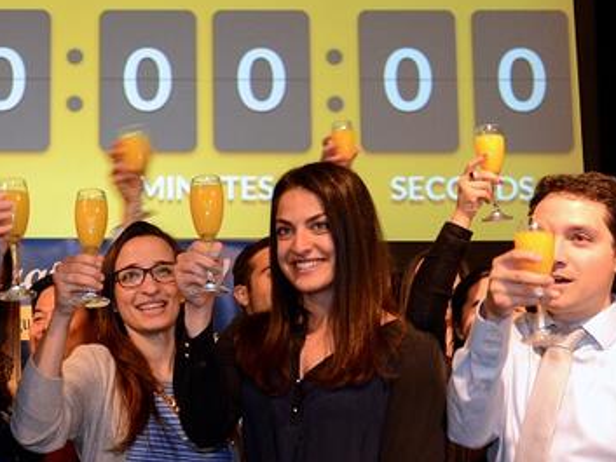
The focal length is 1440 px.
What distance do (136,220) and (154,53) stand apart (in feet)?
9.10

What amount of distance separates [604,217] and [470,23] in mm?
3639

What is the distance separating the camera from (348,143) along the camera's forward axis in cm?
362

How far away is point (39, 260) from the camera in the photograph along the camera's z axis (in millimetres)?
6075

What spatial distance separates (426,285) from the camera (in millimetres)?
3068

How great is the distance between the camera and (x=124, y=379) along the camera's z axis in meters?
3.28

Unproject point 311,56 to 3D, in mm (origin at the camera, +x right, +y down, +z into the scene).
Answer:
(10, -757, 6338)

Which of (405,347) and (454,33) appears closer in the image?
(405,347)

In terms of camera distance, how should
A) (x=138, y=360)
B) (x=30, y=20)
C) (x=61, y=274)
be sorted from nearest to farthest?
(x=61, y=274), (x=138, y=360), (x=30, y=20)

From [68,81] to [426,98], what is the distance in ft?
5.07

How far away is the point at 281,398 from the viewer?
2917mm

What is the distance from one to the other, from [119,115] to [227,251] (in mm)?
753

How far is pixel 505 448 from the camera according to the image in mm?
2890

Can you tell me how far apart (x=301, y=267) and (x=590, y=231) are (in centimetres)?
56

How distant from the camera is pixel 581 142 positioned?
6.46m

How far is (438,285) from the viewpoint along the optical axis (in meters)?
3.06

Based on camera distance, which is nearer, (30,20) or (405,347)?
(405,347)

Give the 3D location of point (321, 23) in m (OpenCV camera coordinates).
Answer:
(0.05, -0.90, 6.37)

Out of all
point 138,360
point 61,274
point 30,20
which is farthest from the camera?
point 30,20

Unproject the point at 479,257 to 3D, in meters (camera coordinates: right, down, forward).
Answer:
(0.73, 0.11, 6.41)

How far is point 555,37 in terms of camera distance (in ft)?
21.4

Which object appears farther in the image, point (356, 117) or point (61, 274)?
point (356, 117)

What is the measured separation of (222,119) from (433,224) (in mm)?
1011
